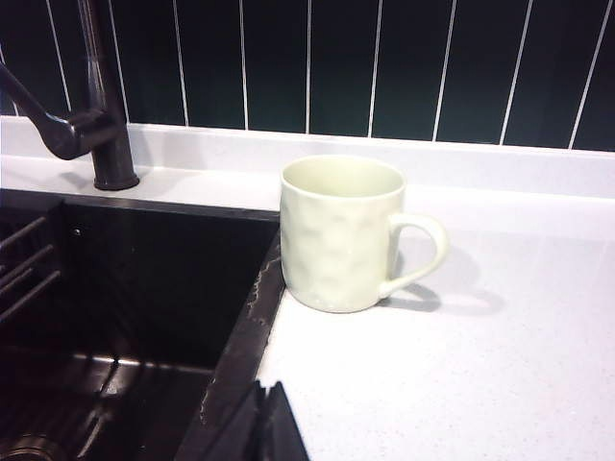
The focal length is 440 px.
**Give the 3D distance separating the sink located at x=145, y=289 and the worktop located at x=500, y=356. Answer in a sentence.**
My estimate is 37.1 centimetres.

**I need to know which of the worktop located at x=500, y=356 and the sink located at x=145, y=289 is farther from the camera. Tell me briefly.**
Farther: the sink

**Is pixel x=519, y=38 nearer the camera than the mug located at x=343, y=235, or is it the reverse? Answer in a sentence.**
That would be the mug located at x=343, y=235.

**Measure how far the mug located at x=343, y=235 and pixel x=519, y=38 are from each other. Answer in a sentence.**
It's about 34.8 centimetres.

